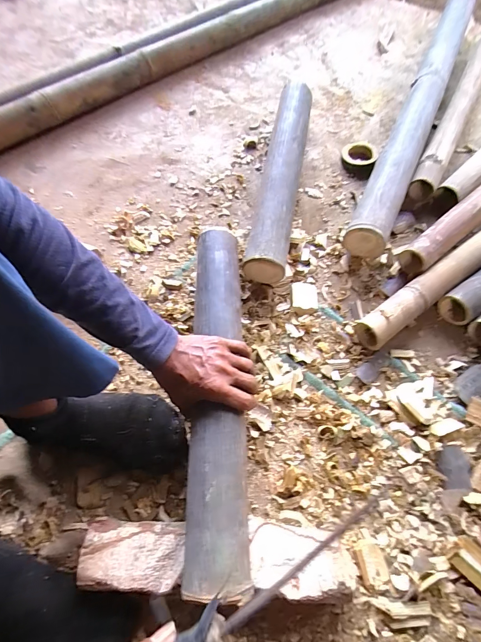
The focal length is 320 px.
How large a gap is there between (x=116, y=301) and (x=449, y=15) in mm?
1159

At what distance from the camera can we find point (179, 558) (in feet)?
1.26

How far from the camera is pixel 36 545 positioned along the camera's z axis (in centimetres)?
42.2

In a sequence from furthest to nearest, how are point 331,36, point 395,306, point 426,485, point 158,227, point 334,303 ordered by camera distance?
point 331,36 → point 158,227 → point 334,303 → point 395,306 → point 426,485

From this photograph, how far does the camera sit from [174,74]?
0.85 meters

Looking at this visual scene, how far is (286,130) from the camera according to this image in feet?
2.17

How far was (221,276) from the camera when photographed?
529 mm

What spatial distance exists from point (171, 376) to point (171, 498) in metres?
0.19

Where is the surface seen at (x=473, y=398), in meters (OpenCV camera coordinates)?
(0.374, 0.126, 0.510)

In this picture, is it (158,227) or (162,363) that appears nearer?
(162,363)

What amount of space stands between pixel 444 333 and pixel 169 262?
0.53 m

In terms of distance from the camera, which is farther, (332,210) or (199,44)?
(199,44)

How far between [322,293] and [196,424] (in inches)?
13.46

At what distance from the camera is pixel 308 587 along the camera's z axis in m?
0.36

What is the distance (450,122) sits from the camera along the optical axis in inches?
28.15

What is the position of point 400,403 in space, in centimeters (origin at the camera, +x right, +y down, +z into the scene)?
(25.2, 13.1, 50.0)

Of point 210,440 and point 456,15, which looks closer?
point 210,440

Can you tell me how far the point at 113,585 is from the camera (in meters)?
0.36

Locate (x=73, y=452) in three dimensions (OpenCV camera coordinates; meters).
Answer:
(-0.235, 0.185, 0.446)

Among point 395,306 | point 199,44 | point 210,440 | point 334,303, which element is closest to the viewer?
point 210,440

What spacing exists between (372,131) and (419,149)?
0.514 feet

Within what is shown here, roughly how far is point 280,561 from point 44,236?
0.45 metres

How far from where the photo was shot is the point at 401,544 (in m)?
0.42
